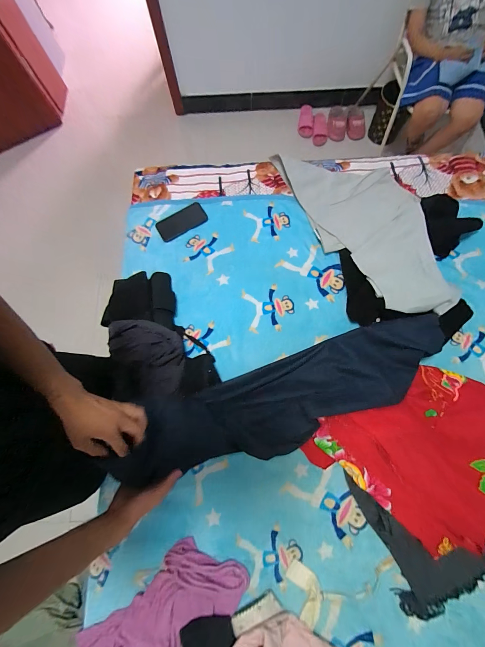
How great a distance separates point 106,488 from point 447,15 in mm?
2385

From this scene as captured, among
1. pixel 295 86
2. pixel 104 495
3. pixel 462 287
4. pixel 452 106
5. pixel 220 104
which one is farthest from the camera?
pixel 220 104

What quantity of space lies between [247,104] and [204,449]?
233.9 centimetres

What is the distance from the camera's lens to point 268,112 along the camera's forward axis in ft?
6.495

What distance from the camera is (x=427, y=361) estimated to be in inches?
28.31

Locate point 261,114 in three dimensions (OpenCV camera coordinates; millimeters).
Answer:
(148, -1597, 2014)

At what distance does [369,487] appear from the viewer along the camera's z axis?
61.4 centimetres

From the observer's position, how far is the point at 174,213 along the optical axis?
2.972 feet

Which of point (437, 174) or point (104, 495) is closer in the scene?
point (104, 495)

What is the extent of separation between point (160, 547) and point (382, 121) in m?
2.304

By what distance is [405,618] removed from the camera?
23.56 inches

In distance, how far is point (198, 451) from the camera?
60.7 centimetres

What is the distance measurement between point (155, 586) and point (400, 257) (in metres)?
1.035

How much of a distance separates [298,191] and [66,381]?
0.834m

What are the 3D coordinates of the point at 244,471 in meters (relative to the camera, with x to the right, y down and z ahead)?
(0.005, 0.376, 0.672)

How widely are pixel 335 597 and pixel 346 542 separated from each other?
11.7 cm

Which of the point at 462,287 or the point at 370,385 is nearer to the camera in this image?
the point at 370,385

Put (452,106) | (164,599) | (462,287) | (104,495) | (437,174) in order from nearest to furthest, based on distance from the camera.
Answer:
(164,599) → (104,495) → (462,287) → (437,174) → (452,106)

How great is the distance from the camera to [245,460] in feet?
2.200

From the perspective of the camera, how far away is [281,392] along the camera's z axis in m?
0.686

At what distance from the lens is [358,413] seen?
0.640 m

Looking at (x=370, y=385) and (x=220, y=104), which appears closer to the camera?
(x=370, y=385)

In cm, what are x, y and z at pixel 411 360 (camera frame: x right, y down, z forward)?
(42.6, 9.4, 66.6)
